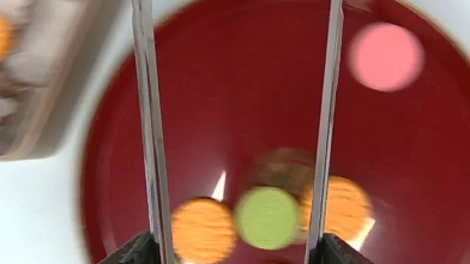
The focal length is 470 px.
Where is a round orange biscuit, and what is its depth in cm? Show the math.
Position in the image: (202, 225)
Opposite edges: (173, 235), (234, 227)
Size in pixels = √((234 - 173)² + (235 - 227)²) = 62 px
True size ≈ 4.5 cm
Distance = focal length × true size / size in pixels = 470 × 4.5 / 62 = 34.1 cm
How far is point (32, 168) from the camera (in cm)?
35.4
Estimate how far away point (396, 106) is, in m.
0.33
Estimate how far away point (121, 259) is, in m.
0.12
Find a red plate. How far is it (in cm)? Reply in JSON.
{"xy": [241, 53], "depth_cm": 33.4}
